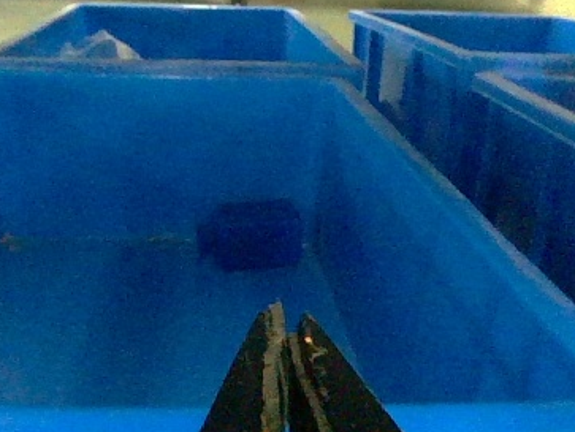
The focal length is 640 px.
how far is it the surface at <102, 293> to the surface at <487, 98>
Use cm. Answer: Straight line: 35 centimetres.
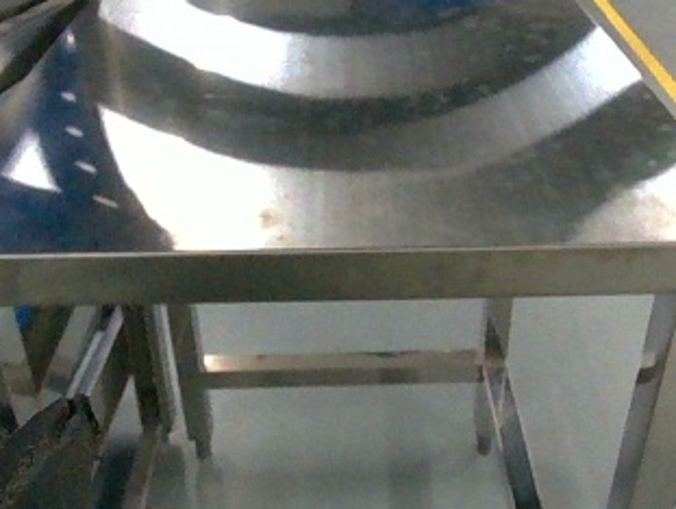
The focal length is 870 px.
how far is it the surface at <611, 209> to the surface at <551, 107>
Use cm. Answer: Straight line: 17 centimetres.
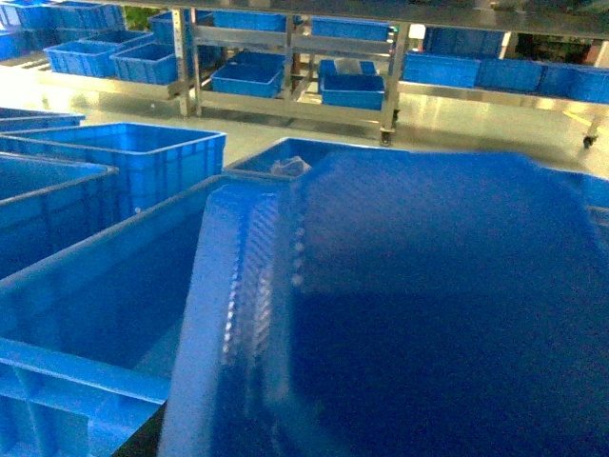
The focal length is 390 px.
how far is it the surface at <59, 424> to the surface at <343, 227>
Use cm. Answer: Straight line: 22 centimetres.
